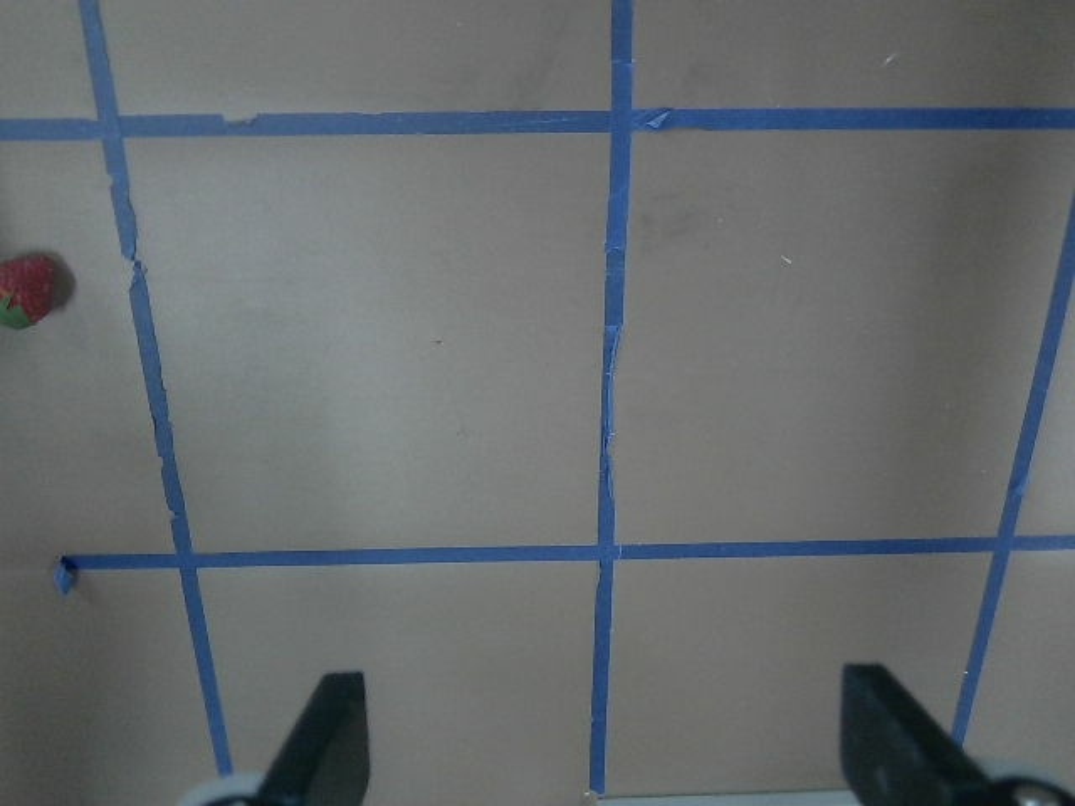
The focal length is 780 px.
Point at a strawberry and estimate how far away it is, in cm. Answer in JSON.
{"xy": [24, 276], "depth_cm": 37.2}
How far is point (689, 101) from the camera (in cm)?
37.2
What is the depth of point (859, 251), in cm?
39.9
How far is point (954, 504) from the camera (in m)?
0.453
